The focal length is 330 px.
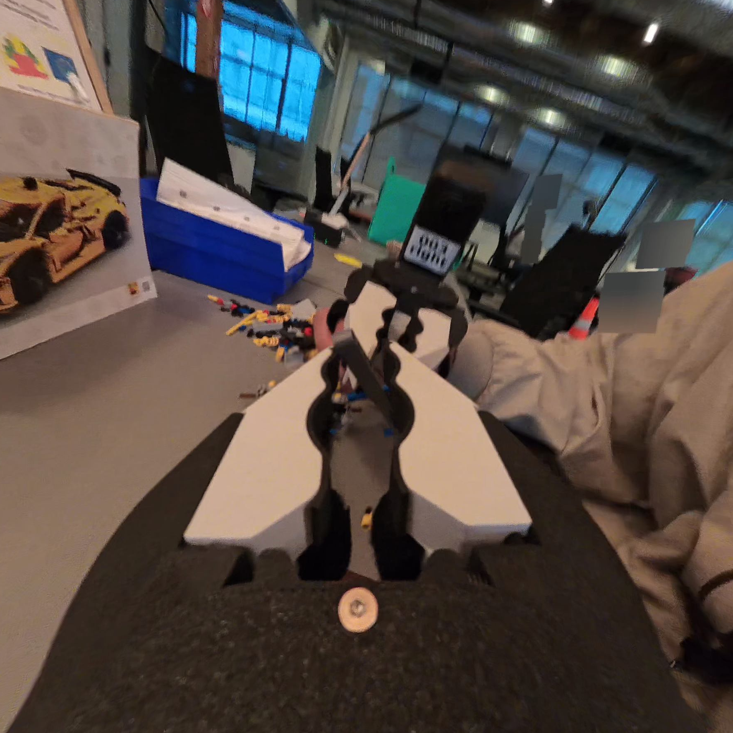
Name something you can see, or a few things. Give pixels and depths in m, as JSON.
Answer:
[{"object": "long dark grey toy beam", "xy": [366, 378], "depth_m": 0.148}, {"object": "car picture board", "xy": [46, 247], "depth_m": 0.295}]

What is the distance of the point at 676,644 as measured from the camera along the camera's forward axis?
262 millimetres

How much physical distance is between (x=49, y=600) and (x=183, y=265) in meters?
0.466

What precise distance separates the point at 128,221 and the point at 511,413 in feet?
1.588

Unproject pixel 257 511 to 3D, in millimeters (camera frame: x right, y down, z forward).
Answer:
(-22, 30, 67)

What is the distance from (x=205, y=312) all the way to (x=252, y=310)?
6.5 centimetres

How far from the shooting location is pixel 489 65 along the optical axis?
4869mm

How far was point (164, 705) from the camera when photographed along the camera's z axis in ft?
0.129

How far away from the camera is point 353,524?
0.798ft

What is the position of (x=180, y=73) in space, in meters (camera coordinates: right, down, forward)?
(-0.640, -1.007, 1.188)

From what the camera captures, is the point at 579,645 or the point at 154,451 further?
the point at 154,451

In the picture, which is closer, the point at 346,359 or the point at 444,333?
the point at 346,359

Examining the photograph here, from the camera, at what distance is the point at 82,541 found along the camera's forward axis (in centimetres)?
18.4

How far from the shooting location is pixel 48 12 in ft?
1.079

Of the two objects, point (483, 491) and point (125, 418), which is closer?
point (483, 491)

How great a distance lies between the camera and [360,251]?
45.61 inches

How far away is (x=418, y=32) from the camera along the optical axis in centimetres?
485.5

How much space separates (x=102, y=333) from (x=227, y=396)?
0.515ft
